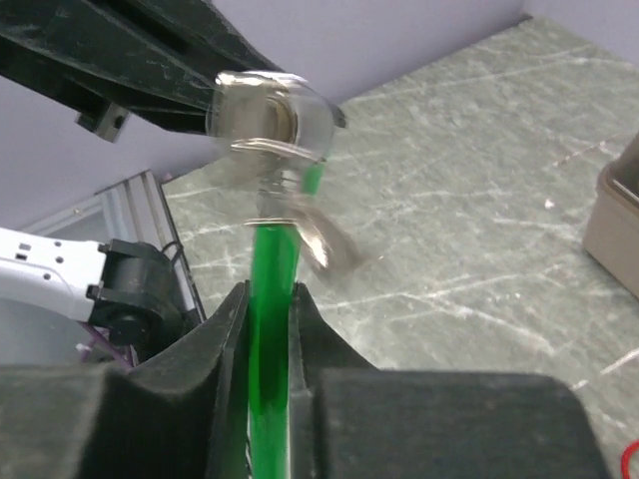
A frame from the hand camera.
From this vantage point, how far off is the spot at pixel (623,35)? About 26.0 in.
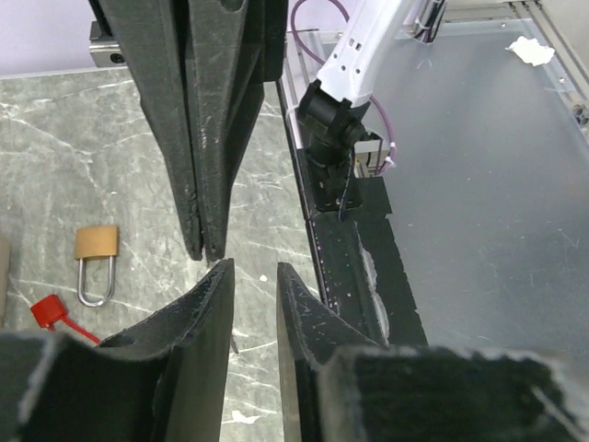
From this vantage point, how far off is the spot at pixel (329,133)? About 20.4 in.
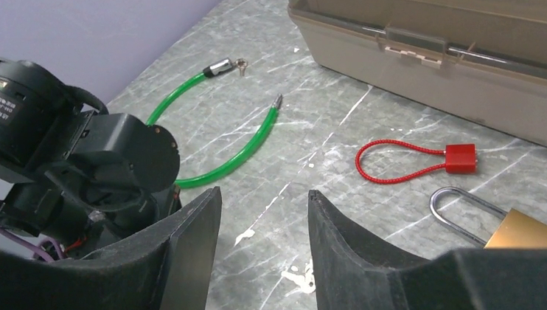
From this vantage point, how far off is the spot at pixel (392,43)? About 14.6 in.
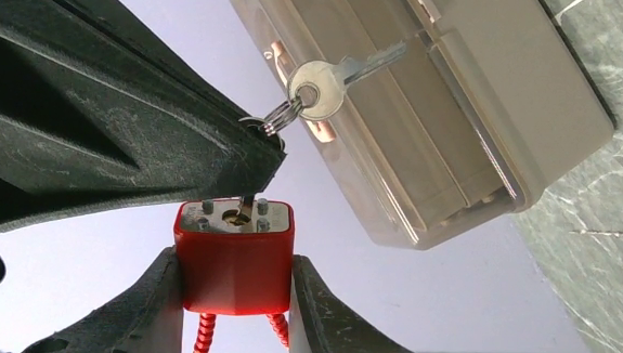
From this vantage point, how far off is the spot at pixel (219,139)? About 4.4 in.
